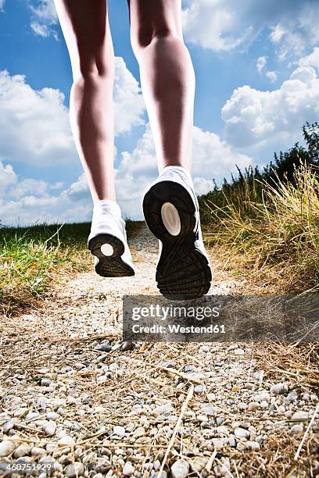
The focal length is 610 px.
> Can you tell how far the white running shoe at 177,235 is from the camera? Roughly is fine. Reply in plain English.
The white running shoe at 177,235 is at a depth of 110 centimetres.
